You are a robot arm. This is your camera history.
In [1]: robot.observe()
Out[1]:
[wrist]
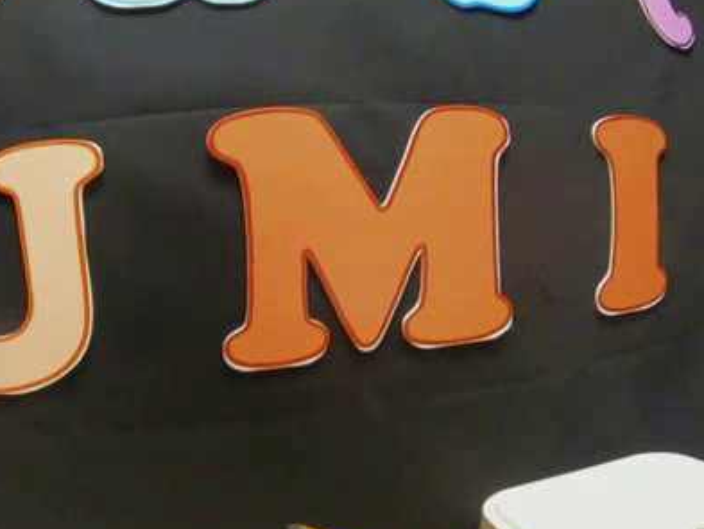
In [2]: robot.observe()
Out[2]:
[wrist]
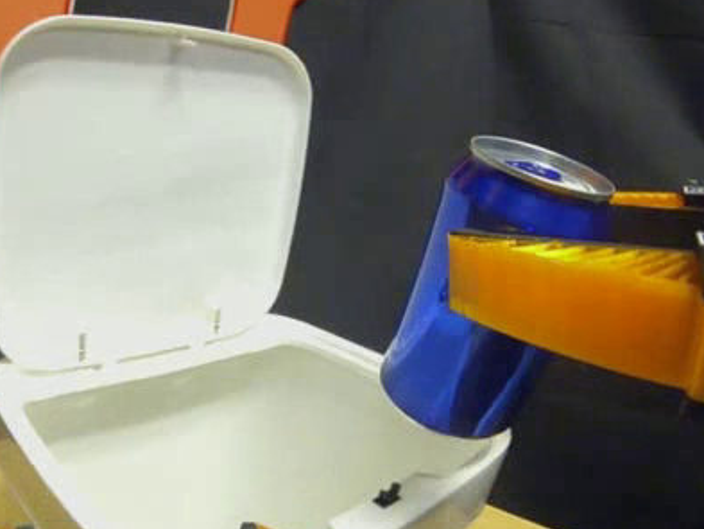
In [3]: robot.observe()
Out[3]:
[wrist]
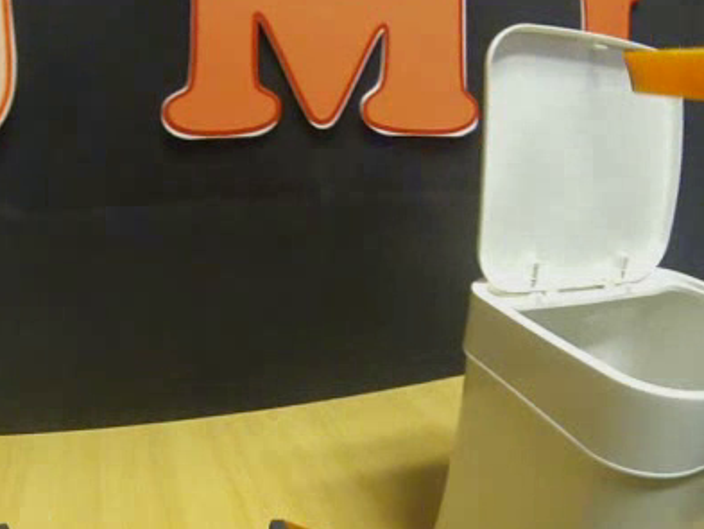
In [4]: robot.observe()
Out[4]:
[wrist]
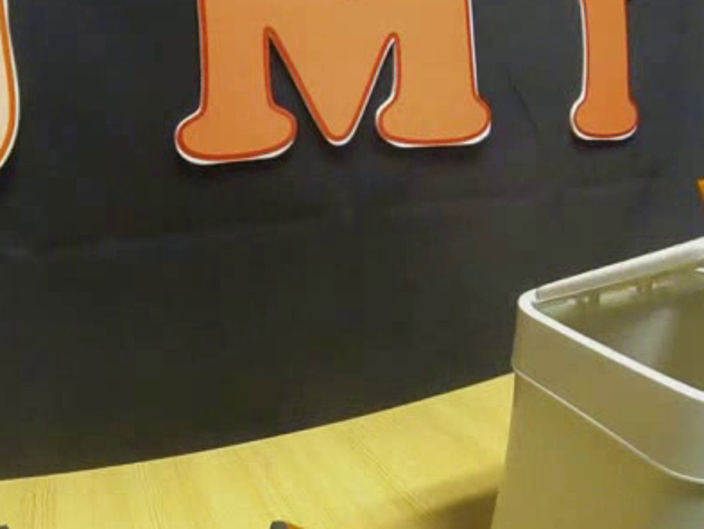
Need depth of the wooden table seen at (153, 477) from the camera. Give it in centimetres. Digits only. 58.0
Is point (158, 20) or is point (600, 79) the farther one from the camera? point (600, 79)
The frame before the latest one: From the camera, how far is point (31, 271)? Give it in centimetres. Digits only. 50.5
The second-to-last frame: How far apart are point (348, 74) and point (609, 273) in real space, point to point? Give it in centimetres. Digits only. 33.6
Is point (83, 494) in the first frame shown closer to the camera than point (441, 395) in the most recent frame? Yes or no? Yes.
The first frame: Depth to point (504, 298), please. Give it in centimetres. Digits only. 71.5
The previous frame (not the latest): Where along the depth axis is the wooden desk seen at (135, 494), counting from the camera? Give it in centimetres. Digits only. 51.1
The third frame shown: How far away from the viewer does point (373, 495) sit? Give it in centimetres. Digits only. 55.5
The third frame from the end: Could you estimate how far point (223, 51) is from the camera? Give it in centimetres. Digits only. 28.4
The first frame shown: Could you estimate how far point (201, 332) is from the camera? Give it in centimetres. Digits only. 59.8
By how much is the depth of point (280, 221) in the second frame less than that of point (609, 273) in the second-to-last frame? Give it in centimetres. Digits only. 7.4
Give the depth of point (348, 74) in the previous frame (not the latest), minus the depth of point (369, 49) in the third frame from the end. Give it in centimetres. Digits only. -27.4
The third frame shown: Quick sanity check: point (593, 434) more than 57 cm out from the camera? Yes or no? No.
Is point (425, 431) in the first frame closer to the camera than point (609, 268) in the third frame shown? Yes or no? No.
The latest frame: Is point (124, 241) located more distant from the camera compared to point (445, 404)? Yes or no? No.
